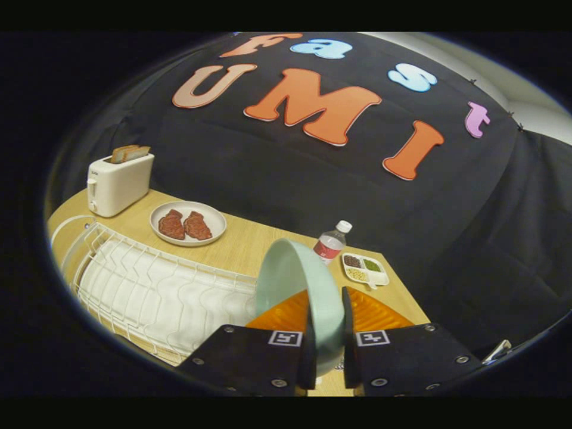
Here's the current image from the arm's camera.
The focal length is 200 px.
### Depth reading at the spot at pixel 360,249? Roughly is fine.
I'd estimate 70 cm.

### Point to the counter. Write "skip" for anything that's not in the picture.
235,244

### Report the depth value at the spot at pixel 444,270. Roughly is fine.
Close to 70 cm.

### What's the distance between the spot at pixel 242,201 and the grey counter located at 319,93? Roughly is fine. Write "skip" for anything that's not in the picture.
skip

